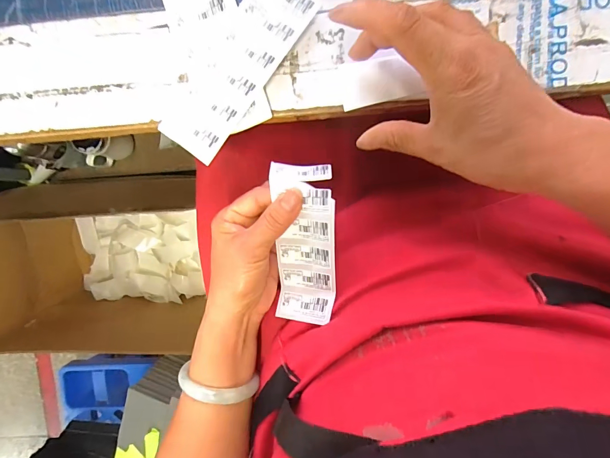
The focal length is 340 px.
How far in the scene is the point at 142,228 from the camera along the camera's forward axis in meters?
1.025

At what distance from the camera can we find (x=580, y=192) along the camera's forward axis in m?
0.196

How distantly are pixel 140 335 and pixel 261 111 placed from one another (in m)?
0.988

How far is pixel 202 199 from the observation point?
1.244 feet

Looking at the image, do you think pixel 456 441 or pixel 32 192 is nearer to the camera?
pixel 456 441

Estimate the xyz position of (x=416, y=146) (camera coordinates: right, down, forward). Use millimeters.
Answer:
(74, -55, 230)

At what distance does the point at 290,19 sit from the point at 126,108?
0.156 meters

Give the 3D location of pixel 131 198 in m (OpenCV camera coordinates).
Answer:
(-0.609, -0.108, 1.209)

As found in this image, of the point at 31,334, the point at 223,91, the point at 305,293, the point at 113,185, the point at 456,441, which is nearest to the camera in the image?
the point at 456,441

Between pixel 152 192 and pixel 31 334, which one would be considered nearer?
pixel 31 334

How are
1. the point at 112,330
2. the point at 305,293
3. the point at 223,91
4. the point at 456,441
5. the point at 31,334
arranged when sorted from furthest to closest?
the point at 112,330, the point at 31,334, the point at 305,293, the point at 223,91, the point at 456,441

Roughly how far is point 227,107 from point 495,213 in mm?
260

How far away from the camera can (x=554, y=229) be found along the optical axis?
0.979 ft

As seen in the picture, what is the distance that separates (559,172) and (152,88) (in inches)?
11.91

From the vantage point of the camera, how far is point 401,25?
0.183 metres

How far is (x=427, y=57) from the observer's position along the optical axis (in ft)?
0.616

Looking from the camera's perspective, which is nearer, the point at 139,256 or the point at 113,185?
the point at 139,256

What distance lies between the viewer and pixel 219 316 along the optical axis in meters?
0.279

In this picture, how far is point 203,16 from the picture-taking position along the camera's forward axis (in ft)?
0.908

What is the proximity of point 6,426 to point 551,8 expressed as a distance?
1.789 m

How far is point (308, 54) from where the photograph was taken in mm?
285

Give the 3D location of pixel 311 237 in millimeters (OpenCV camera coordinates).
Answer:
(5, 7, 282)

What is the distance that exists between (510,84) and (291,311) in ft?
0.758
